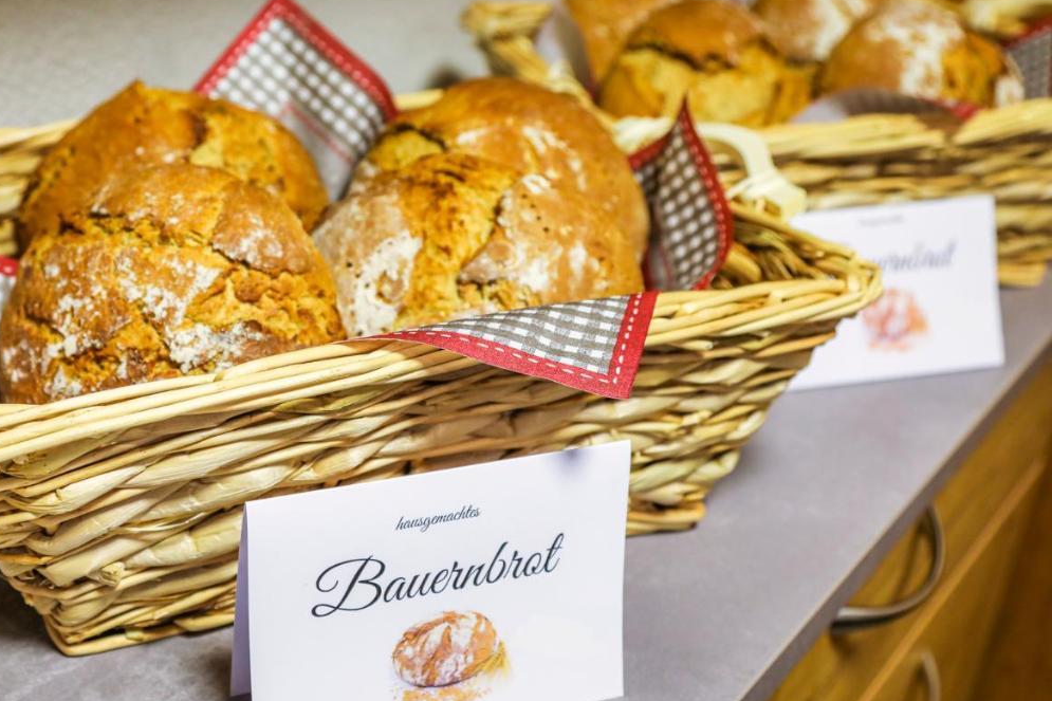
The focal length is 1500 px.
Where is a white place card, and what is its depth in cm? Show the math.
Pixel: (429, 602)
Endpoints: (232, 669), (622, 539)
Size in pixels = sqrt((622 - 232)^2 + (669 - 539)^2) = 411 px
Physical size: about 16.0 cm
Distance from the camera = focal length * physical size / size in pixels = 1500 * 16.0 / 411 = 58.4 cm
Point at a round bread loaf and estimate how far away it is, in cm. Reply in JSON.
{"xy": [162, 286], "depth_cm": 61.4}
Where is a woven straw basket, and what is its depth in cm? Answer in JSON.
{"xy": [268, 423], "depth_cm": 56.6}
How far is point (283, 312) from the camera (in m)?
0.626
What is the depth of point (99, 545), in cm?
57.4
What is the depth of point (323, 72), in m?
0.819
